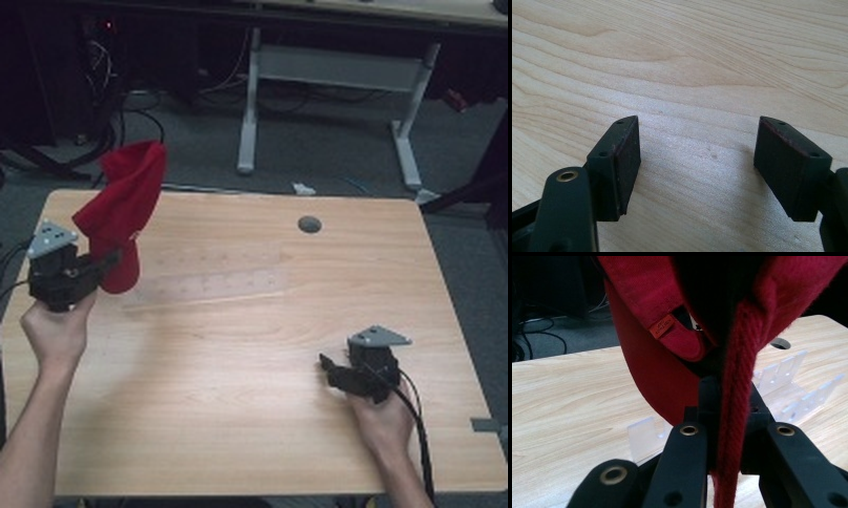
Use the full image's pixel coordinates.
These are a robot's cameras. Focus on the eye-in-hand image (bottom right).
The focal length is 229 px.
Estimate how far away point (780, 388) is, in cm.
50.1
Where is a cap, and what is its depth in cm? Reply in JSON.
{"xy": [736, 386], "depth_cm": 6.6}
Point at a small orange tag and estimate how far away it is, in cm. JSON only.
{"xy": [662, 325], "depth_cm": 13.6}
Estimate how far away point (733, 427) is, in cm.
7.1
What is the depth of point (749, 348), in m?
0.06
